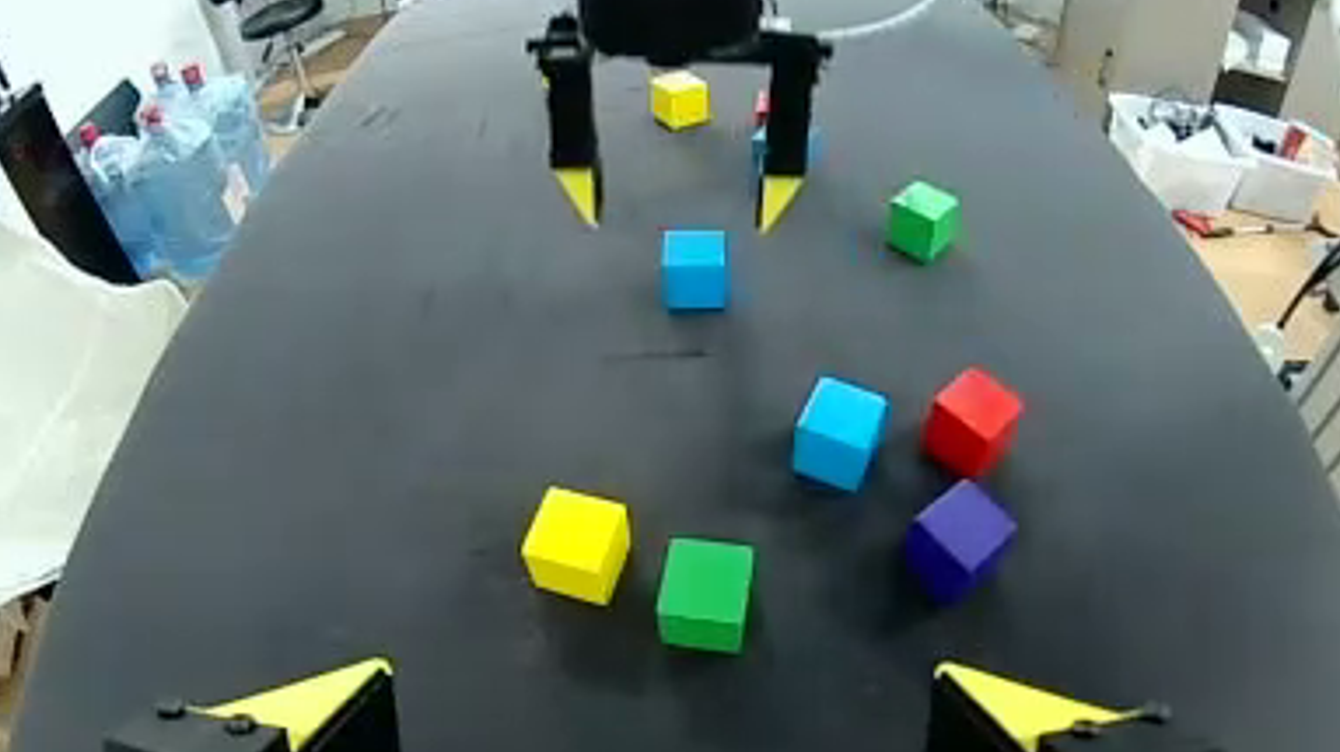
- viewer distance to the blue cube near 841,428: 28.7 cm.
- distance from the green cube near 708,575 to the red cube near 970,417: 12.9 cm.
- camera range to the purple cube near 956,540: 25.0 cm.
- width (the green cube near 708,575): 3.0 cm.
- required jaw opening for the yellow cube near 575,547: 3.6 cm.
